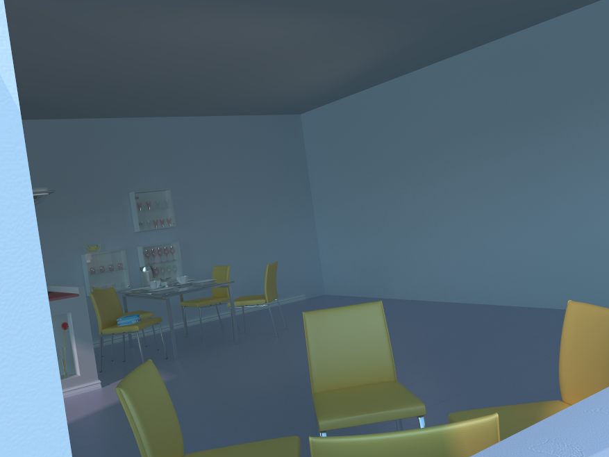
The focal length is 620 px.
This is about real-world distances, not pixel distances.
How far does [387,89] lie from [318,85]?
85 centimetres

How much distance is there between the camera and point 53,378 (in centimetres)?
39

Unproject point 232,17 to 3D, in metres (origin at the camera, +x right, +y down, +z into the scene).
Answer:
(-0.48, -1.43, 4.17)

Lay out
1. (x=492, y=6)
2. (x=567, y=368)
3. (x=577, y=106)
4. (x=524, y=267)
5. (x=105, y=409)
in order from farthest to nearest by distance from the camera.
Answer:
(x=524, y=267)
(x=577, y=106)
(x=492, y=6)
(x=105, y=409)
(x=567, y=368)

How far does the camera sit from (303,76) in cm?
623

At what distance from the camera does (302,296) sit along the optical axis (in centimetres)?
826

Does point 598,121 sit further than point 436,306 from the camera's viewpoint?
No

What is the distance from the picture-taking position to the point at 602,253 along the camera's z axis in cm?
501

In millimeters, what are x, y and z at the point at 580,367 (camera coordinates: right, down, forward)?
(873, 439, 1958)

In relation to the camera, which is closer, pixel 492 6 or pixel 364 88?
pixel 492 6

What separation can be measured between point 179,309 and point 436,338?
3453mm

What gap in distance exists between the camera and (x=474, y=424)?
3.58 feet

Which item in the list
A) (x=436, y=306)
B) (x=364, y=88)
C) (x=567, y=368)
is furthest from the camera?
(x=364, y=88)

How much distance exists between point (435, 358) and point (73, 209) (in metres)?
4.28

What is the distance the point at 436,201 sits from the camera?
650 cm

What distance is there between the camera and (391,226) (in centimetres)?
716

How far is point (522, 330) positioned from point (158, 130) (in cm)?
463

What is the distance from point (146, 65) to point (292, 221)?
363cm

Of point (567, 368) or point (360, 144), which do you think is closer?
point (567, 368)

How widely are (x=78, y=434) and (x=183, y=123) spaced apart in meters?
4.56

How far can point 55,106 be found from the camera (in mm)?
6008

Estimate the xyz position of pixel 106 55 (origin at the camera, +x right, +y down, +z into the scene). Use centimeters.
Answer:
(-148, -130, 461)

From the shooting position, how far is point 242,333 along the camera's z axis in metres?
6.30
